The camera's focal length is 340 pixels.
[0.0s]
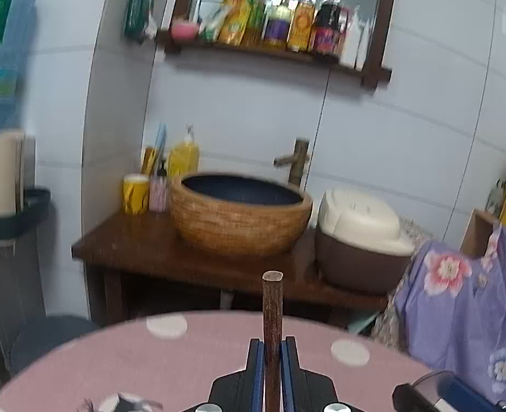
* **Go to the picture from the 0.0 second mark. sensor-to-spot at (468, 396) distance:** 14.4 centimeters
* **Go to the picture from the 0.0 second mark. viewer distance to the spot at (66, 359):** 39.9 centimeters
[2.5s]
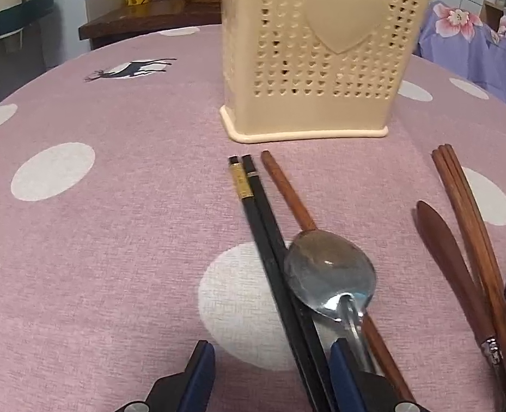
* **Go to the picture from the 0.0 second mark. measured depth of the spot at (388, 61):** 103.7 centimeters
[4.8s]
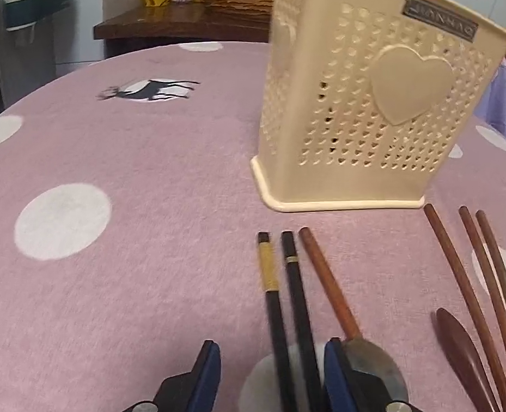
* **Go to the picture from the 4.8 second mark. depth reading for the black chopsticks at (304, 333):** 15.1 centimeters
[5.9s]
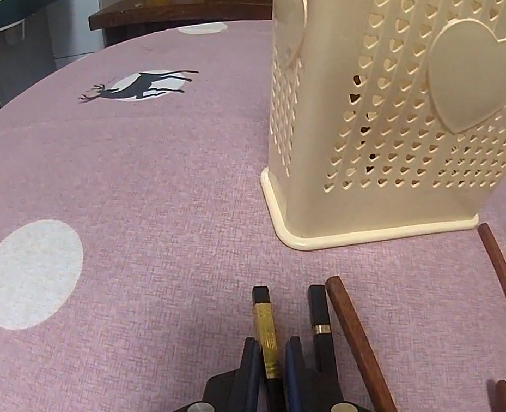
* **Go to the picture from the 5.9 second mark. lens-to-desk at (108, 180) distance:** 19.8 centimeters
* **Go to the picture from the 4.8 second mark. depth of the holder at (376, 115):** 18.2 centimeters
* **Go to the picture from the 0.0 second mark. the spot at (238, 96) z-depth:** 110.6 centimeters
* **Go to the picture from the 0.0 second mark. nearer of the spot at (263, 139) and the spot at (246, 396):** the spot at (246, 396)
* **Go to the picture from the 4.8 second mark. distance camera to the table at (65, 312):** 14.8 centimeters
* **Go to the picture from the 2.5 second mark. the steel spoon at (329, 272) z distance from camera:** 13.7 centimeters
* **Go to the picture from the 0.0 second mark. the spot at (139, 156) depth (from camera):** 114.4 centimeters
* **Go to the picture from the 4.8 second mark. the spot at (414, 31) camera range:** 14.3 centimeters
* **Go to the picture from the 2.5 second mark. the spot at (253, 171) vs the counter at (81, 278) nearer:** the counter at (81, 278)
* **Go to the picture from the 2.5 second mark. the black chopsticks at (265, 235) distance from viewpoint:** 17.0 centimeters
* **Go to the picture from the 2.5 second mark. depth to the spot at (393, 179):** 22.2 centimeters
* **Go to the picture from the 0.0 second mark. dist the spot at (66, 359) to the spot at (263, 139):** 92.0 centimeters
